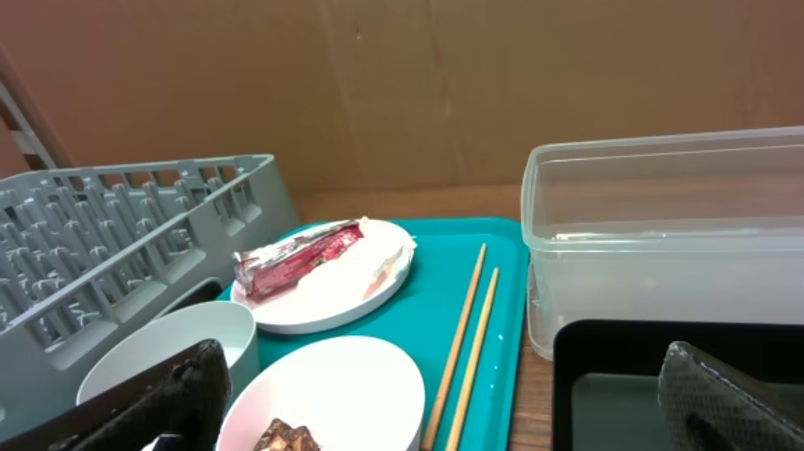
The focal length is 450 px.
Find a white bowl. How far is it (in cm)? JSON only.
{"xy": [342, 389], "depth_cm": 31.9}
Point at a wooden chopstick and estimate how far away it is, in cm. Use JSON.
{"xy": [491, 293], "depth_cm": 40.5}
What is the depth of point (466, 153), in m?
0.623
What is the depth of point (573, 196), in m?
0.453
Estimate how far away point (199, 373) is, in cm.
8.5
